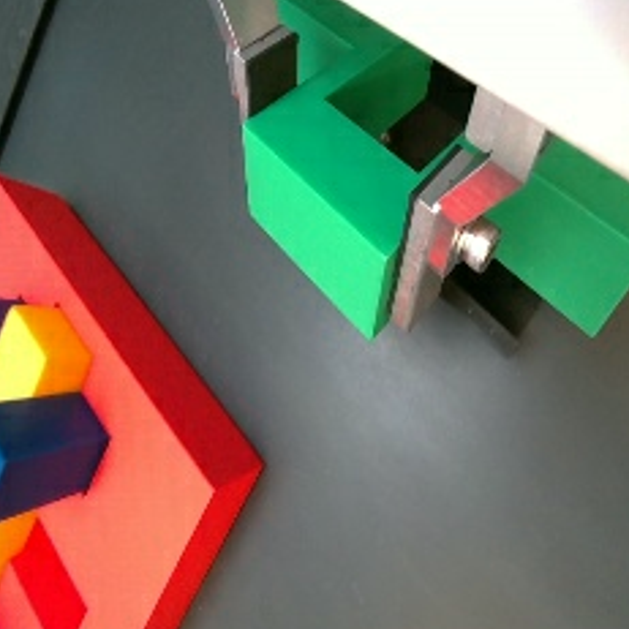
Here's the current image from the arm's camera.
### How far into the scene is the surface at (502,88), counting from the camera in centimeters?
7.0 cm

### What's nearer the camera in this picture, the surface at (325,232) or the surface at (260,469)?
the surface at (325,232)

### What's the z-distance of the surface at (502,311) from the camera in centimeters?
20.3 cm

### what is distance of the surface at (494,518) to the camera
Use centimeters.
20.7 cm

### Does the surface at (420,431) fall at a range of less than 11 cm from the camera? Reply YES or NO.
NO

